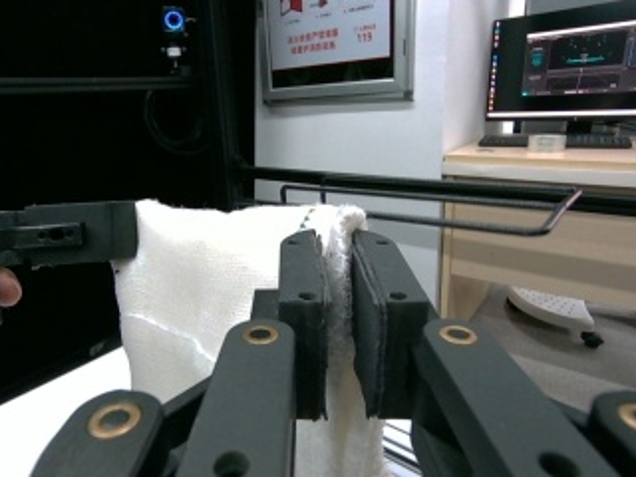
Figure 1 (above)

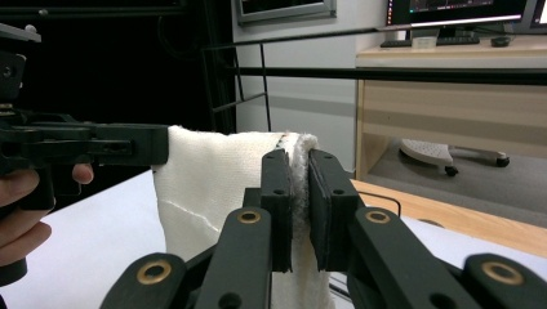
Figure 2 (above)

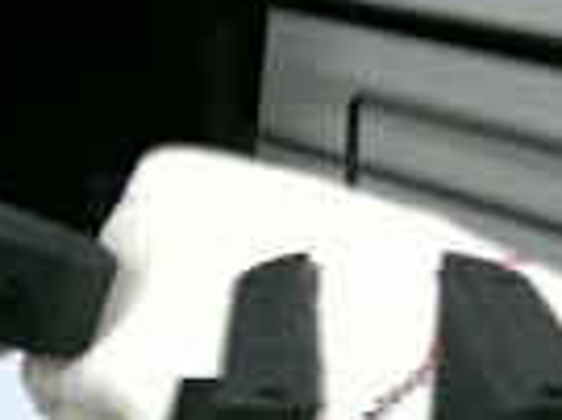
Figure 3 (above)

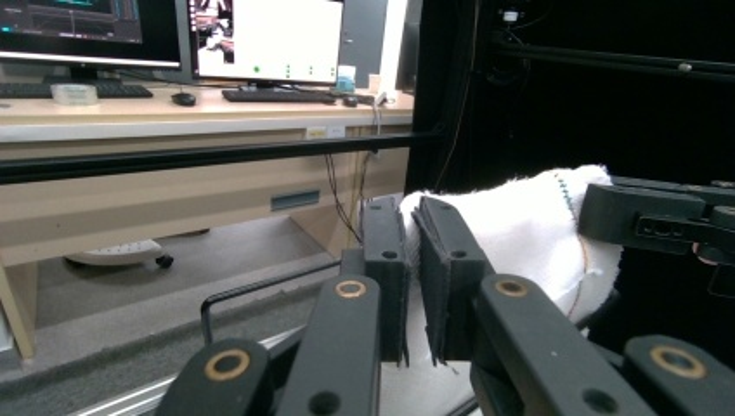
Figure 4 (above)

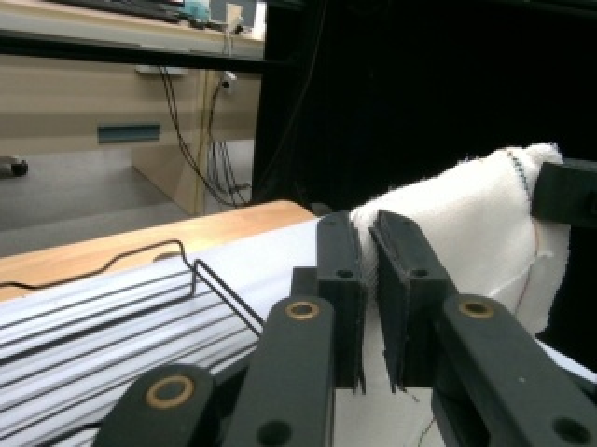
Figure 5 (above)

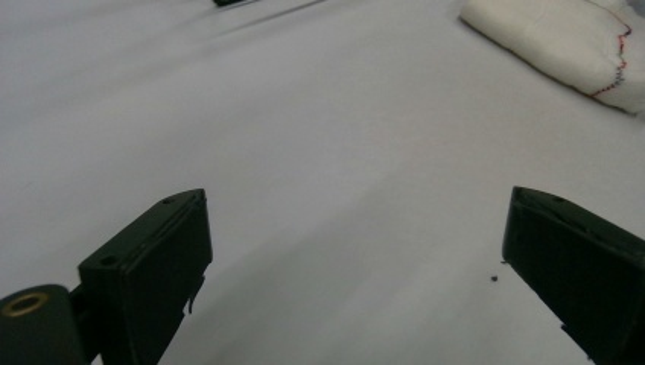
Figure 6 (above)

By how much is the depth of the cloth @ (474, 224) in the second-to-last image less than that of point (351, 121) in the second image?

1.37 meters

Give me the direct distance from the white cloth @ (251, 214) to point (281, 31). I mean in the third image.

1.67 meters

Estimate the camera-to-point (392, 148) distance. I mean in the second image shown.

2.04 meters

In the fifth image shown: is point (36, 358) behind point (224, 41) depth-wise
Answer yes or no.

no

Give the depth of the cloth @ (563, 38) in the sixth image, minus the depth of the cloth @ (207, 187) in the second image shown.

0.08 meters

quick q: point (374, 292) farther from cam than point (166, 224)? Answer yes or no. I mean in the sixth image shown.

yes

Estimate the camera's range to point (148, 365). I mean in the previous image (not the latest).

0.32 meters

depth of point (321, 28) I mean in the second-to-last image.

1.30 meters

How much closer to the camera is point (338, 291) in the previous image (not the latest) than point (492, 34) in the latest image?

0.16 meters

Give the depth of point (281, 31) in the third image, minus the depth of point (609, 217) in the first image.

0.61 meters

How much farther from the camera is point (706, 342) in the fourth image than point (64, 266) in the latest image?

0.85 meters

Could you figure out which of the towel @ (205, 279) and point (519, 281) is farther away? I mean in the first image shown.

point (519, 281)

